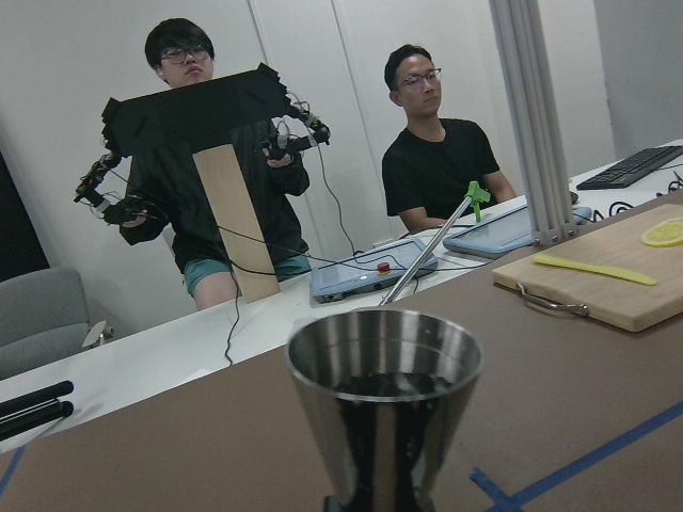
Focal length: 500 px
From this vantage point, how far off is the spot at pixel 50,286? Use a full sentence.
The distance between the camera and the spot at pixel 50,286 comes out to 80 inches.

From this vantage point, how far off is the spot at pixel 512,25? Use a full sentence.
The distance between the camera and the spot at pixel 512,25 comes out to 27 inches.

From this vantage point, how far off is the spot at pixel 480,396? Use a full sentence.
The distance between the camera and the spot at pixel 480,396 comes out to 18 inches.

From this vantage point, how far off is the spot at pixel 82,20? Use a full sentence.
The distance between the camera and the spot at pixel 82,20 comes out to 85 inches.

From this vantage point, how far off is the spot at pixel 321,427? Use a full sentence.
The distance between the camera and the spot at pixel 321,427 comes out to 9 inches.

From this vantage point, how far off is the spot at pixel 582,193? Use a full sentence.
The distance between the camera and the spot at pixel 582,193 comes out to 55 inches.

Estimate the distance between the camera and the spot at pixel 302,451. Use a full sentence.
The camera sees the spot at pixel 302,451 at a depth of 17 inches.

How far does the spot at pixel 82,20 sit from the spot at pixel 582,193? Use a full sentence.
The real-world distance between the spot at pixel 582,193 and the spot at pixel 82,20 is approximately 84 inches.

